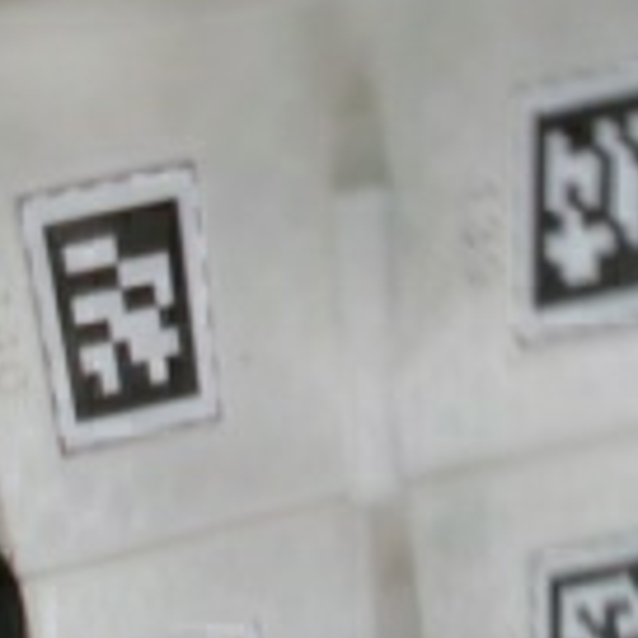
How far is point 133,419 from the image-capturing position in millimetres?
125

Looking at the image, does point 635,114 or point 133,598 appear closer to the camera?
point 635,114

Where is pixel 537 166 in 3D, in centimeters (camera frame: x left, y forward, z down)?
(-3.4, 11.2, -1.3)

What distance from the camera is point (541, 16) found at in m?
0.106

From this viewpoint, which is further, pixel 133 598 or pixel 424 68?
pixel 133 598

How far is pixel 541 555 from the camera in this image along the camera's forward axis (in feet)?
0.433

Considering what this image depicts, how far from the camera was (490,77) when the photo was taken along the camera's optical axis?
0.108 meters

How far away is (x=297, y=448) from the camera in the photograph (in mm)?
126

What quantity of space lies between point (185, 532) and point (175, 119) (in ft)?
0.139

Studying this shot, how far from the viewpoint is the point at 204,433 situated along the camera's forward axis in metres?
0.126

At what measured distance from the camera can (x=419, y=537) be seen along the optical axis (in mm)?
131

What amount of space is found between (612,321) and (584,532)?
0.078 feet

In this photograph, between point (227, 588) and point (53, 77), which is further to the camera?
point (227, 588)

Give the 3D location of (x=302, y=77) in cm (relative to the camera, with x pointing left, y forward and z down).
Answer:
(0.2, 10.9, -2.0)

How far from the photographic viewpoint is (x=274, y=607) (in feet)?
0.443

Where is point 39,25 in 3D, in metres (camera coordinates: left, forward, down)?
(0.040, 0.107, -0.024)

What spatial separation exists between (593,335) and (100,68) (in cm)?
8.1

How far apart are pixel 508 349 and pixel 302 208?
1.45 inches

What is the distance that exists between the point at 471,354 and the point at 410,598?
0.092 feet

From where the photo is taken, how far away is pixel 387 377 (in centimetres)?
10.3
